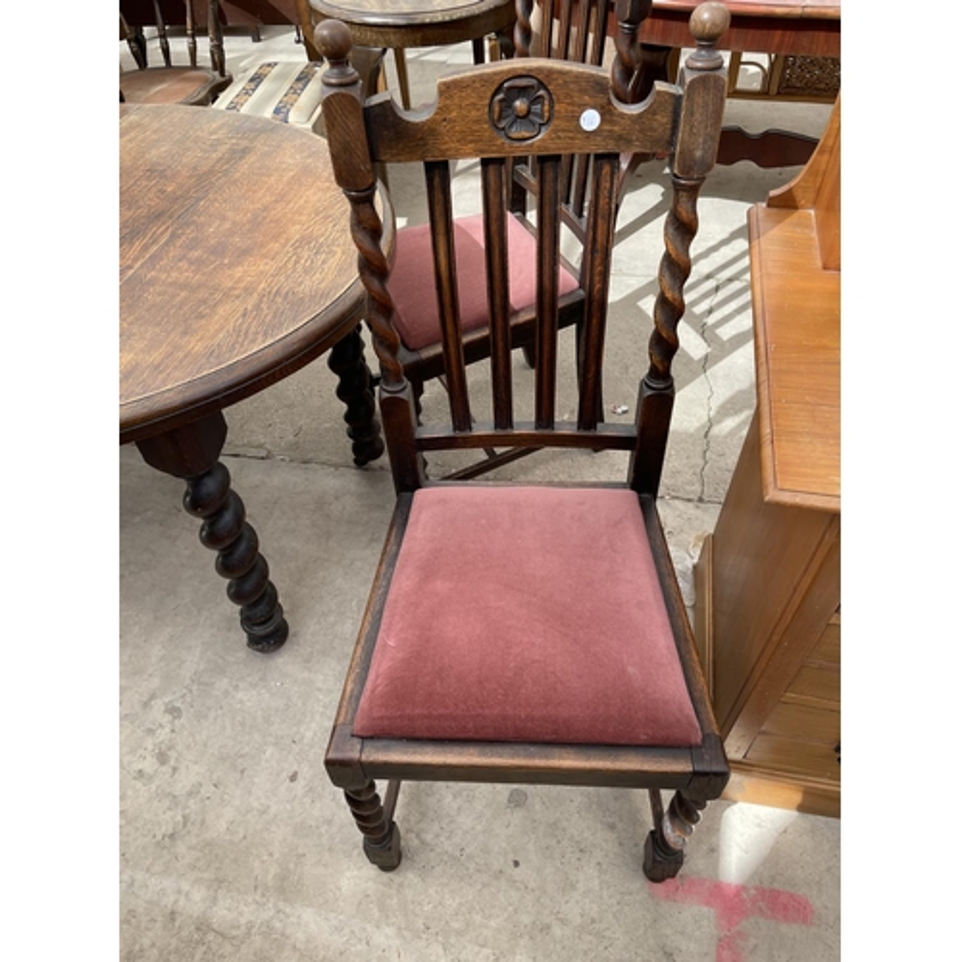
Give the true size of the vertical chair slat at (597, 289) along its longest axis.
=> Roughly 0.37 metres.
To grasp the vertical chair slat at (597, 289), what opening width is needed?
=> Roughly 0.03 metres.
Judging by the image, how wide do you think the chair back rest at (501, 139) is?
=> Roughly 0.46 metres.
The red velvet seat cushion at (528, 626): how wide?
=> Roughly 0.38 metres.
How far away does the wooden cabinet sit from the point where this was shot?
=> Roughly 1.28 metres.
